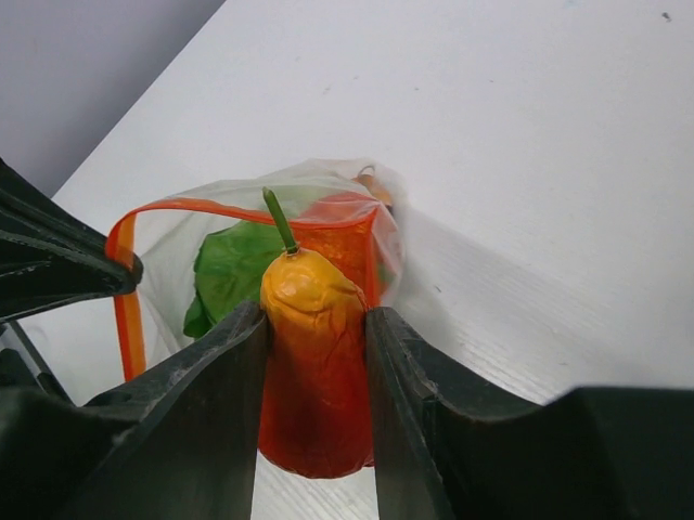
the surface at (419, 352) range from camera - 10 centimetres
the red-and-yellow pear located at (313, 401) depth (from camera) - 14 centimetres
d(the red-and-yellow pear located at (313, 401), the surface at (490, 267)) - 29 centimetres
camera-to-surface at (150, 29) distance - 64 centimetres
